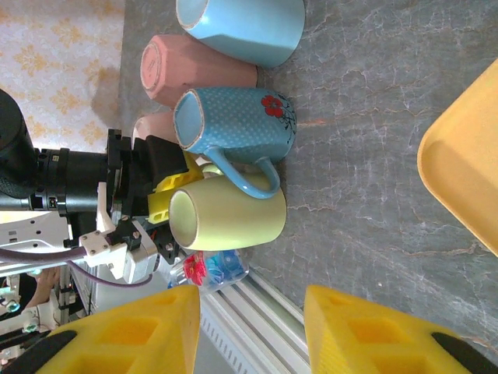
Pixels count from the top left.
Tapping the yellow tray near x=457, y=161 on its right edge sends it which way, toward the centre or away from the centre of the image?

toward the centre

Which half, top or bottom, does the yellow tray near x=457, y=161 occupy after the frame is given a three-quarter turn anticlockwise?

bottom

